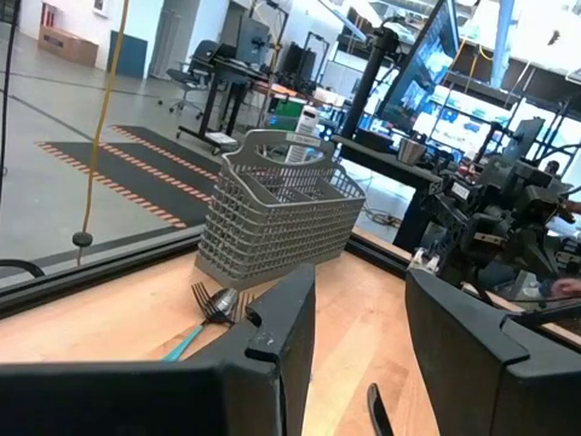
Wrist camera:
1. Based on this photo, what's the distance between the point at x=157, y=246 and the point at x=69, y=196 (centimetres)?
approximately 224.0 cm
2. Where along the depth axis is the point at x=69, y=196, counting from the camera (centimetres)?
approximately 247.1 cm
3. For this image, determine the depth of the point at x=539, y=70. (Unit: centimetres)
approximately 431.3 cm
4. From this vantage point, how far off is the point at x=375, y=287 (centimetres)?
approximately 68.3 cm
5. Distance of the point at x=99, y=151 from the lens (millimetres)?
approximately 3372 mm
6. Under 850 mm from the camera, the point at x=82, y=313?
yes
